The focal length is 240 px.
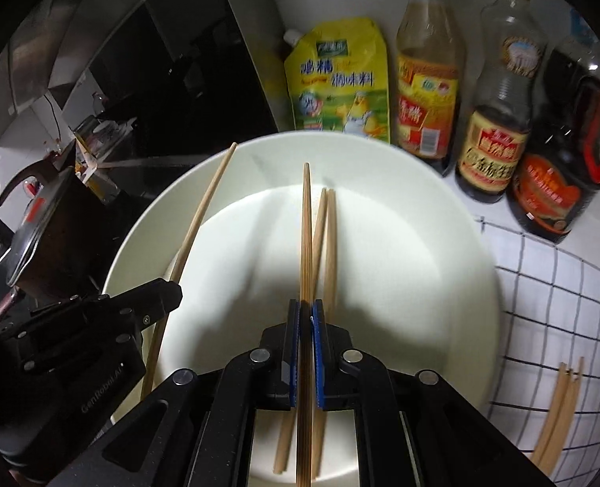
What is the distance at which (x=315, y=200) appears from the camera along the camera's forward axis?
0.738ft

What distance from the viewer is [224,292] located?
19.7cm

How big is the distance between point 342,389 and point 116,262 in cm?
21.3

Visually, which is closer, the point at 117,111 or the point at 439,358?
the point at 439,358

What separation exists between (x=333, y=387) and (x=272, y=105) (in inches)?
10.93

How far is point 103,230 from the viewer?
9.86 inches

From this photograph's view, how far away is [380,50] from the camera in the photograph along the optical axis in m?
0.19

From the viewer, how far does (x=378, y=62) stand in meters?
0.20

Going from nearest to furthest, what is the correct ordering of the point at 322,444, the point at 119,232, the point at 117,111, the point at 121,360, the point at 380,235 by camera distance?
the point at 121,360
the point at 322,444
the point at 380,235
the point at 119,232
the point at 117,111

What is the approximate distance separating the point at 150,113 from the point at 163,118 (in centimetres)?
9.7

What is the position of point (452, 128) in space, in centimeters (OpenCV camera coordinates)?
(14.3, -11.1, 18.0)

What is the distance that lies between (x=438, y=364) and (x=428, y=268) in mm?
72

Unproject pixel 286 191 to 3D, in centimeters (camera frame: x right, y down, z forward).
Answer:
(-1.3, -5.3, 24.2)

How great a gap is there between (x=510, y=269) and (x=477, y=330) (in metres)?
0.11

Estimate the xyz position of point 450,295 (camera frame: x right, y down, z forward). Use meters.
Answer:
(0.106, 0.036, 0.145)

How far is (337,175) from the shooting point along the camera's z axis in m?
0.22

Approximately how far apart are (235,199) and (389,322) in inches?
7.51

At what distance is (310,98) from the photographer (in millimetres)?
257

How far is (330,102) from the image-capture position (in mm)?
254

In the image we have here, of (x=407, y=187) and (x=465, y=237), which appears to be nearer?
(x=465, y=237)

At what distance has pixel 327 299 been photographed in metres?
0.17

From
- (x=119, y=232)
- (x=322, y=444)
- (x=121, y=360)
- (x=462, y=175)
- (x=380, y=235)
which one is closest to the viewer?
(x=121, y=360)
